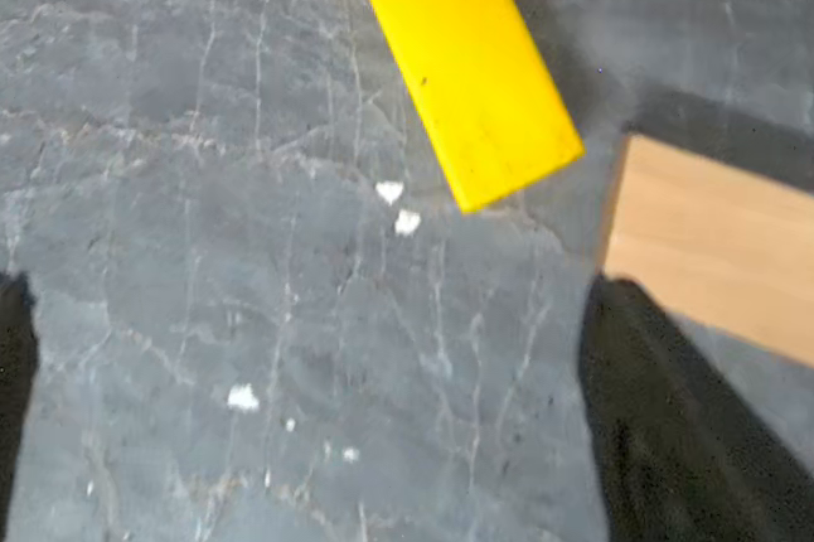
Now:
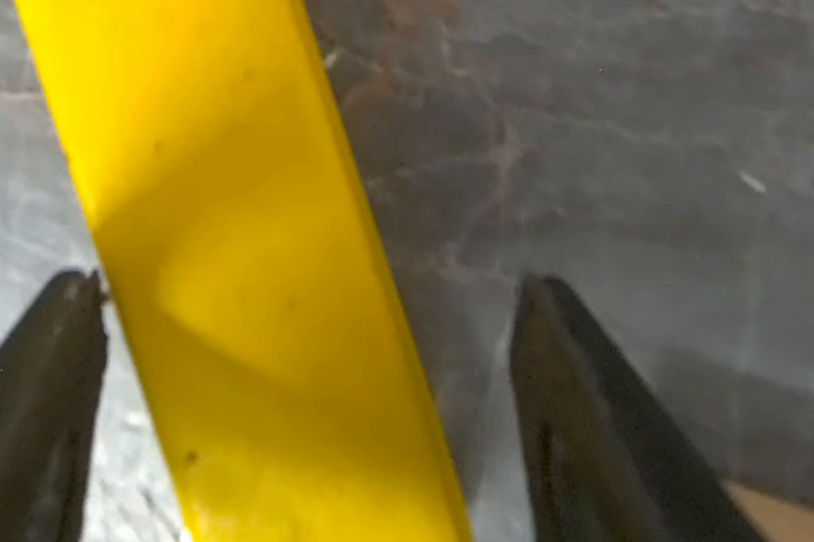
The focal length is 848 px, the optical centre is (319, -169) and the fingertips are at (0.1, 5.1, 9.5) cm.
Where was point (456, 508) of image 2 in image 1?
[567, 116]
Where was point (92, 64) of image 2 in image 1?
out of view
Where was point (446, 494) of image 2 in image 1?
[560, 108]
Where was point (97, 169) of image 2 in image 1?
out of view
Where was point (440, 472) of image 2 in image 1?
[555, 97]
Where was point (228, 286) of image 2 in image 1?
out of view
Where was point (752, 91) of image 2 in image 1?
out of view
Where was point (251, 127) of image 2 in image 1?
out of view
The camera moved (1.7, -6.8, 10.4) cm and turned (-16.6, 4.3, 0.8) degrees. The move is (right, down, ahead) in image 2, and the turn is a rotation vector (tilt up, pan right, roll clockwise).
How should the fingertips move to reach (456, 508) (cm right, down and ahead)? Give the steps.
Match in image 1: (567, 116)
Lens distortion: small
With the camera's turn undone = (567, 116) rotated by (16.6, -4.3, -0.8) degrees = (490, -145)
Parallax in y = -145 - 508 = -653 px
Pixels from centre = -145 - (-169) = 24 px
Depth = (focal length * move down - pixels from centre * move ahead) / parallax = (848 * (-6.8) - 24 * 10.4) / (-653) = (-5766.4 - 249.6) / (-653) = -6016 / (-653) = 9.2 cm
Right of the camera ≈ 1.5 cm
Down from the camera ≈ 6.9 cm
From the fingertips = (right, down, depth) - fingertips = (1.5, 6.9, 9.2) - (0.1, 5.1, 9.5) = (1.4, 1.8, -0.3) cm
If I closed now, would that point be between the fingertips? maybe
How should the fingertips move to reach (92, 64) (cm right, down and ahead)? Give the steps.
Match in image 1: out of view, so can't triangulate
Depth ≈ 9.2 cm
Right of the camera ≈ -2.4 cm
Down from the camera ≈ 2.3 cm
From the fingertips = (right, down, depth) - fingertips = (-2.4, 2.3, 9.2) - (0.1, 5.1, 9.5) = (-2.5, -2.8, -0.3) cm
If I closed now, would that point be between the fingertips? no
